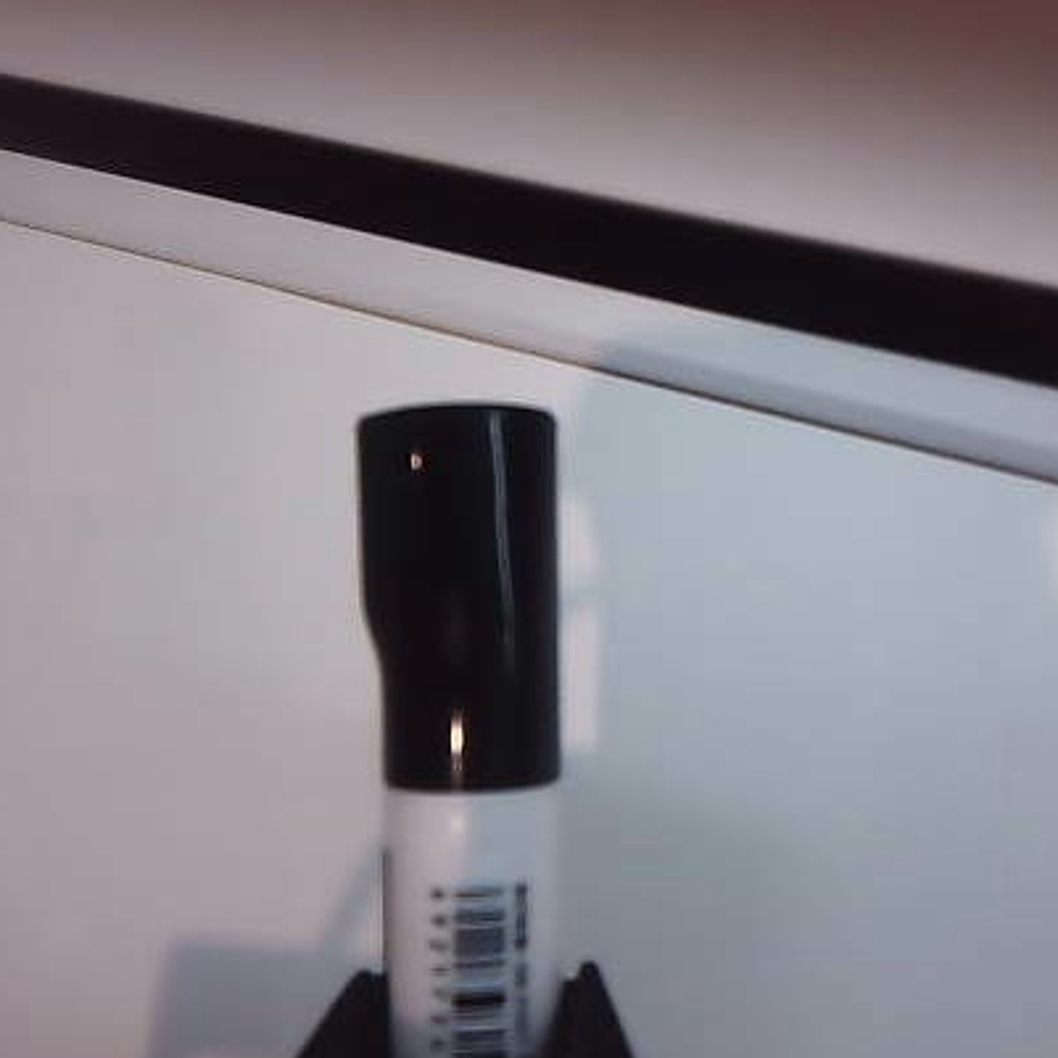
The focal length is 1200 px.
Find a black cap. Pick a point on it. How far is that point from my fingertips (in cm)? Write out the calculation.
Where the fingertips would meet: at (480, 1022), depth ≈ 9.6 cm
Black cap: at (457, 478), depth ≈ 9.6 cm
Ahead = object depth − fingertip depth = 9.6 − 9.6 = 0.0 cm
Right of the fingertips ≈ -0.2 cm
Down from the fingertips ≈ -4.3 cm
Distance = √(ahead² + right² + down²) = √(0.0² + (-0.2)² + (-4.3)²) = 4.3 cm
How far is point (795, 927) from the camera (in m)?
0.170
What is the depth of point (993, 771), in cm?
16.9
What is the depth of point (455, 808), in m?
0.095
